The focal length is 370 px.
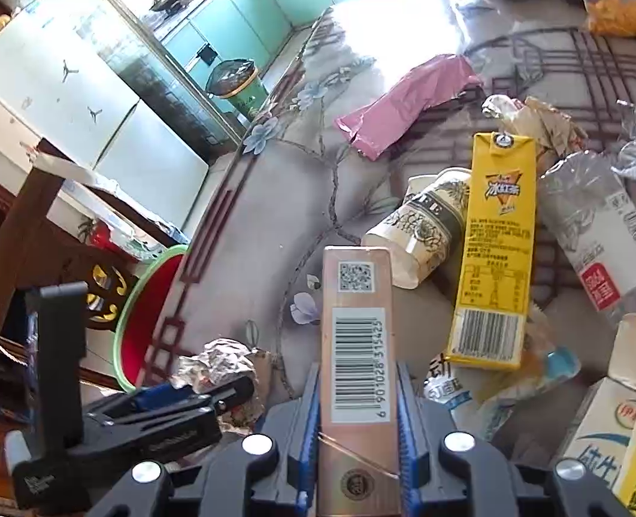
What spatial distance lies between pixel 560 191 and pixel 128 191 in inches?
70.23

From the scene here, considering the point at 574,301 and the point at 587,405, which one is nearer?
the point at 587,405

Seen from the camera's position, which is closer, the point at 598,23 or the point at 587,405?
the point at 587,405

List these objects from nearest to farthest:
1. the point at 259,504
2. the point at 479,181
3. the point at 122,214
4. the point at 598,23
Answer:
1. the point at 259,504
2. the point at 479,181
3. the point at 598,23
4. the point at 122,214

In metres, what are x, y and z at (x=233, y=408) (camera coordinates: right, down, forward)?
(-0.061, 0.103, 0.236)

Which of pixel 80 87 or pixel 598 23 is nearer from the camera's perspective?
pixel 598 23

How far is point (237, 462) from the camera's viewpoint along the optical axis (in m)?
0.070

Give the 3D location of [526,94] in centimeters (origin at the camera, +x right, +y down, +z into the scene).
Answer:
(19.9, -16.6, 29.6)

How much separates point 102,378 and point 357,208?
0.637m

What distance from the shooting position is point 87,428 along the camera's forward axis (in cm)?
15.2

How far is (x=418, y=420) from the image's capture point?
0.085 m

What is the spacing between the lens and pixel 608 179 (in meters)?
0.159

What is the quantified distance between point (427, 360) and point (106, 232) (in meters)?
1.993

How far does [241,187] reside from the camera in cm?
43.0

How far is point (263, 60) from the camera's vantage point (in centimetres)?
235.5

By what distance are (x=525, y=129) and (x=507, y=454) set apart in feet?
0.714

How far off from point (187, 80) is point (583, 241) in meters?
1.852

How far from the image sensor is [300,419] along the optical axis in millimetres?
89

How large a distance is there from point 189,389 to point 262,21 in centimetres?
274.7

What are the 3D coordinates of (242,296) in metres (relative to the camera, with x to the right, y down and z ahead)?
(-0.072, 0.035, 0.342)

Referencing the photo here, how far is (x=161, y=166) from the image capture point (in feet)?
5.697

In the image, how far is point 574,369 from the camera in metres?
0.150

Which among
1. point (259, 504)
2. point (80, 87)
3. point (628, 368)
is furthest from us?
point (80, 87)
